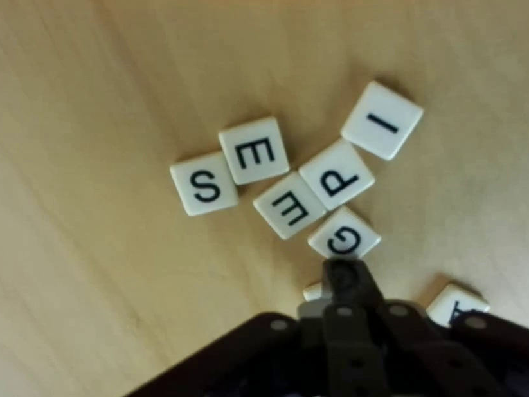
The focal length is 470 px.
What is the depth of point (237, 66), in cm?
14.1
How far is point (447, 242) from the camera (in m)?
0.17
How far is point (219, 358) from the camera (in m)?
0.11
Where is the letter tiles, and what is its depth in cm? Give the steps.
Location: (305, 194)
Endpoints: (268, 223), (311, 190)
Size in pixels = √((311 − 268)² + (223 − 190)²) = 54 px
Actual size ≈ 1.8 cm
Depth = focal length × actual size / size in pixels = 470 × 1.8 / 54 = 15.7 cm
